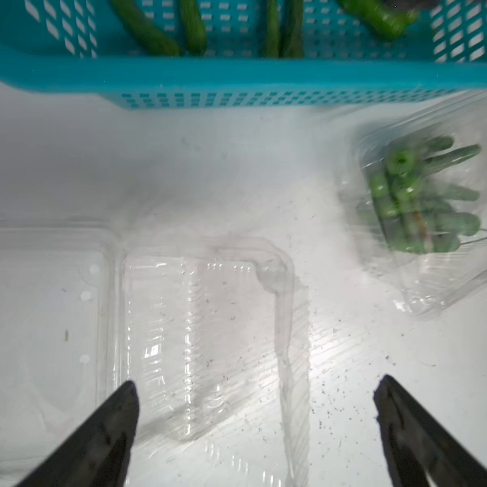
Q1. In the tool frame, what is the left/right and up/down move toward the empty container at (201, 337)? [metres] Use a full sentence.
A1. In the gripper's frame, pointing the fingers straight at the empty container at (201, 337) calls for a shift of 0.041 m to the left and 0.078 m down.

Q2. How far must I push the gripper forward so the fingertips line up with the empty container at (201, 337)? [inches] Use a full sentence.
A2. Along where the gripper points, the separation between its tips and the empty container at (201, 337) is 4.0 in.

